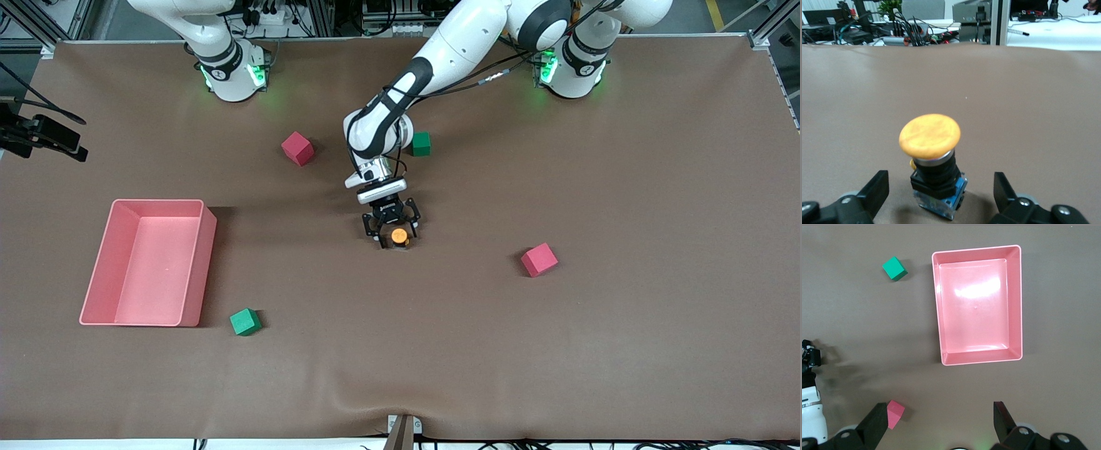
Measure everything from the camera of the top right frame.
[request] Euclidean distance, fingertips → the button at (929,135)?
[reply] About 7.8 centimetres from the button at (929,135).
